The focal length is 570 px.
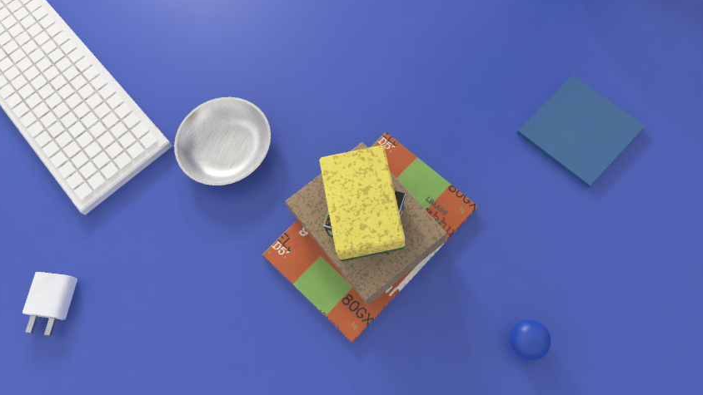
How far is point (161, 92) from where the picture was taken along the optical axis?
0.73 m

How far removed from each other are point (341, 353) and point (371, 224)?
0.524 ft

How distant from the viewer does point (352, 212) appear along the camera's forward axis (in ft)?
1.71

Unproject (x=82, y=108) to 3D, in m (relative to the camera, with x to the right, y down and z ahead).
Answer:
(-0.335, -0.111, 0.709)

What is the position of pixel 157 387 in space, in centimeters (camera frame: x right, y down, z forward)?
(-20.4, 19.9, 59.8)

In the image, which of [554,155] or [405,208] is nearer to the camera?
[405,208]

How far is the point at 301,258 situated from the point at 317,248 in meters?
0.02

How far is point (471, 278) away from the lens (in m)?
0.61

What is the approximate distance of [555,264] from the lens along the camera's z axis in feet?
1.99

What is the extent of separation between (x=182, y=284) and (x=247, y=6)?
0.38 metres

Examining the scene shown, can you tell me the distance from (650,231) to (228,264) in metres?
0.46

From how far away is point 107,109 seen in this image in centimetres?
70.5

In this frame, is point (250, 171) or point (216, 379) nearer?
point (216, 379)

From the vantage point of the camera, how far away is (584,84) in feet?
2.19

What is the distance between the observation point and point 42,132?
701mm

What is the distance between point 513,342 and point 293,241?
9.94 inches

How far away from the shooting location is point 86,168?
678 millimetres

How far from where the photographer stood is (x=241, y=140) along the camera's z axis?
68.8 centimetres

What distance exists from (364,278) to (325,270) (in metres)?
0.06

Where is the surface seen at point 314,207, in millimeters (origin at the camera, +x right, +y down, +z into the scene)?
(-39, 11, 605)
